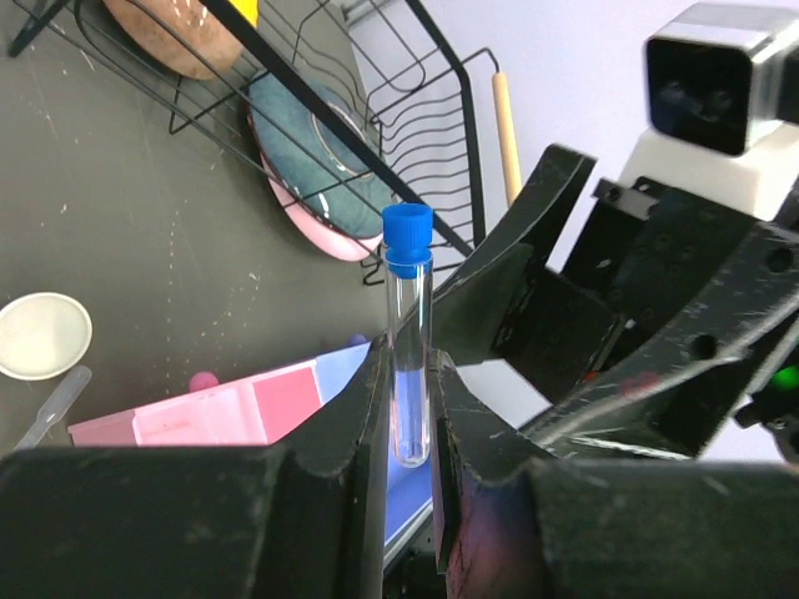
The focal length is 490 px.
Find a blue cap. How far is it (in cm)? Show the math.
Location: (406, 221)
Edge pixels: (407, 204), (407, 277)
Size in pixels = 277 - 204 = 73 px
Actual size ≈ 1.8 cm
Depth = focal length × actual size / size in pixels = 490 × 1.8 / 73 = 12.1 cm
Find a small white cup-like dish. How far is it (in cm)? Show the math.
Location: (45, 327)
Edge pixels: (46, 292), (46, 378)
Size in pixels = 378 - 292 = 86 px
Actual size ≈ 5.2 cm
Depth = focal length × actual size / size in pixels = 490 × 5.2 / 86 = 29.6 cm
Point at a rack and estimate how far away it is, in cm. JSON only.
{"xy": [415, 106], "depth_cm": 71.5}
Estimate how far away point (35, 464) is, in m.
0.034
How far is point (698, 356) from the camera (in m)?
0.139
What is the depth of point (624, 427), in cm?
15.9
